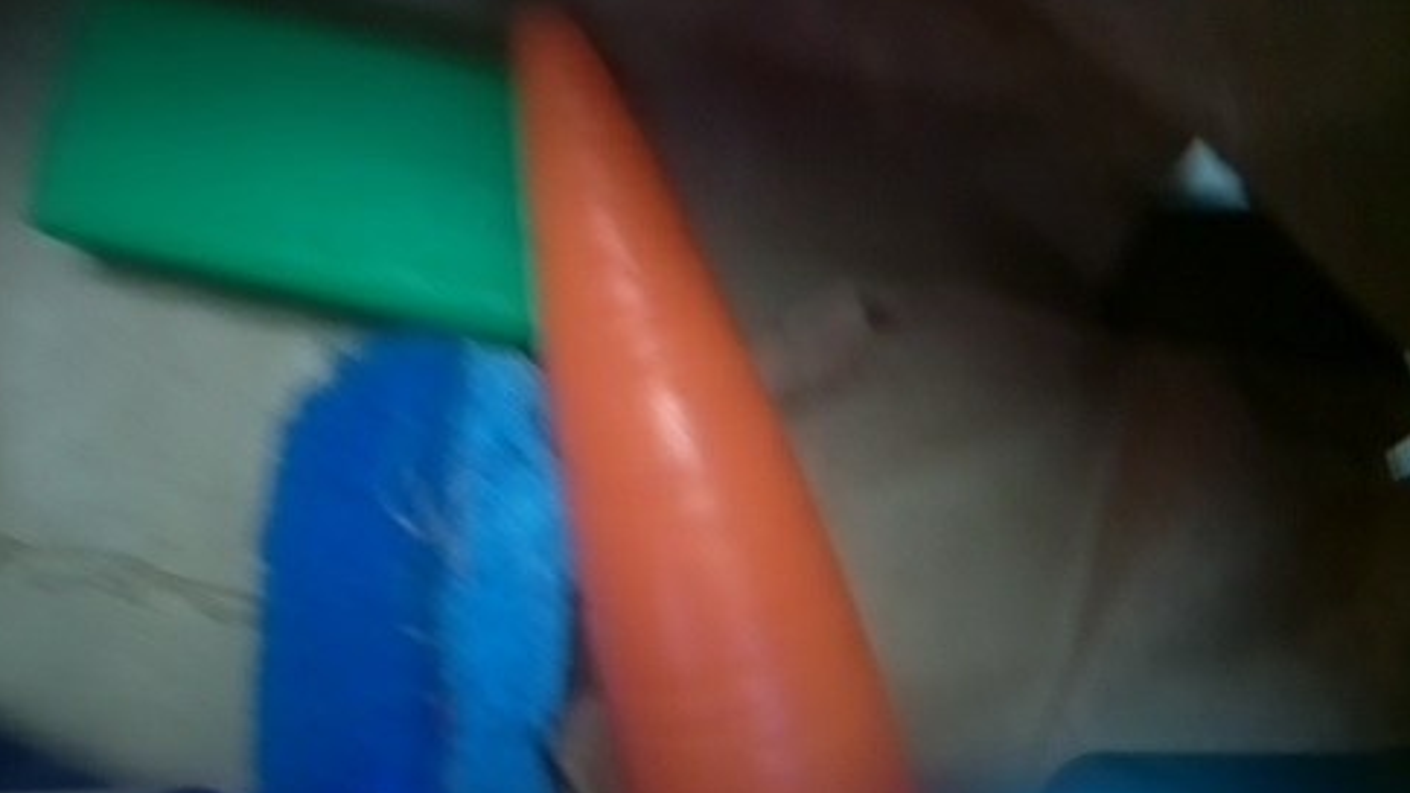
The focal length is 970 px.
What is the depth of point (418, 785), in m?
0.09
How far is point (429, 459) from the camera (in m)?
0.09
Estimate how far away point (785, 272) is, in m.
0.12
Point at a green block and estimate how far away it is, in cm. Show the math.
Location: (240, 147)
Edge pixels: (275, 291), (334, 24)
Apparent span = √((334 − 275)² + (291 − 24)²) = 273 px
Physical span ≈ 3.1 cm
Depth = focal length × physical span / apparent span = 970 × 3.1 / 273 = 11.0 cm
